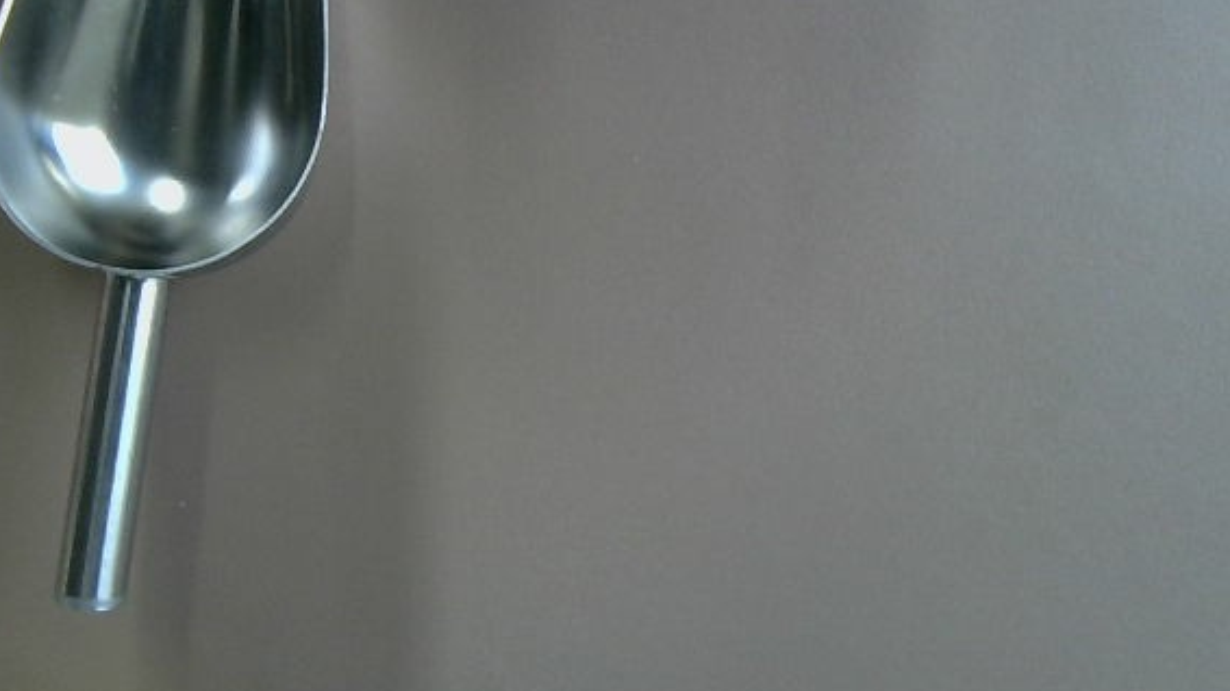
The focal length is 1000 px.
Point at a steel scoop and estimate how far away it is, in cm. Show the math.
Location: (153, 83)
Edges: (3, 206), (285, 206)
Span in pixels = 285 − 3 = 282 px
Actual span ≈ 7.5 cm
Distance = focal length × actual span / span in pixels = 1000 × 7.5 / 282 = 26.6 cm
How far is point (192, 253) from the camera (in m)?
0.279
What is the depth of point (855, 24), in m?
0.302
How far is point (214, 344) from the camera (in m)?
0.324
